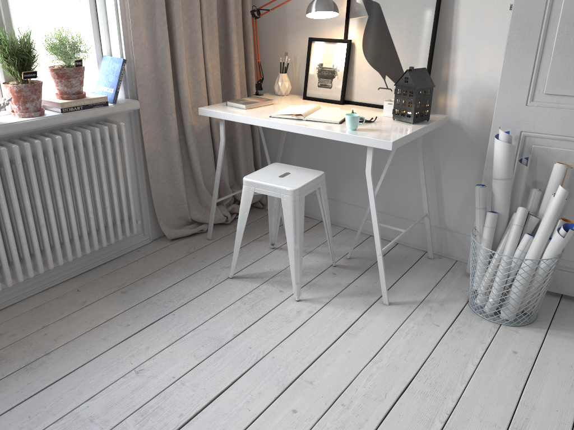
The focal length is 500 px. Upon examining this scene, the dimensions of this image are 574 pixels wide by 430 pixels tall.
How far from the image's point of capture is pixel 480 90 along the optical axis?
2375 millimetres

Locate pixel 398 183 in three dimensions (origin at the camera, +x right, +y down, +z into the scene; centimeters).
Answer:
(62, -17, 279)

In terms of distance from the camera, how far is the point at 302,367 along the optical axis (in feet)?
6.24

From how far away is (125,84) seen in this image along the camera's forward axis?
2.52m

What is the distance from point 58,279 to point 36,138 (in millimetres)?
710

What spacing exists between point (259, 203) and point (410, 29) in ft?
4.81

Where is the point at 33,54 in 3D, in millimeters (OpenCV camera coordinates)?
(-1068, -670, 2097)

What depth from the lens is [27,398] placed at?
5.72 feet

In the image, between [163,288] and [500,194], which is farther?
[163,288]

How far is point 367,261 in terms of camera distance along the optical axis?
2684mm

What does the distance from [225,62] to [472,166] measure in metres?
1.50

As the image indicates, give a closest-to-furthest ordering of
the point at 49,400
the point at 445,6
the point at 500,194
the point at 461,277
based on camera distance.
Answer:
the point at 49,400
the point at 500,194
the point at 445,6
the point at 461,277

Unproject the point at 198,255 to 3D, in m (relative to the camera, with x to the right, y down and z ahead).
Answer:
(-0.49, 0.23, 2.73)

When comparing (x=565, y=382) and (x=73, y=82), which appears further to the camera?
(x=73, y=82)

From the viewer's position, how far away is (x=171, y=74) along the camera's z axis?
8.38 feet

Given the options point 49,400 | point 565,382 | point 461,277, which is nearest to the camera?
point 49,400

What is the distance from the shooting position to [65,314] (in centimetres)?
220

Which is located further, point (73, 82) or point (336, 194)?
point (336, 194)

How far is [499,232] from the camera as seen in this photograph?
7.31 ft

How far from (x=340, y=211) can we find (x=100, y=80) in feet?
5.07

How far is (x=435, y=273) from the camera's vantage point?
2.58 m

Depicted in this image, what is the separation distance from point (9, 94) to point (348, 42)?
162 cm

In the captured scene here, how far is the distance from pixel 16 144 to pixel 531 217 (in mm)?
2211
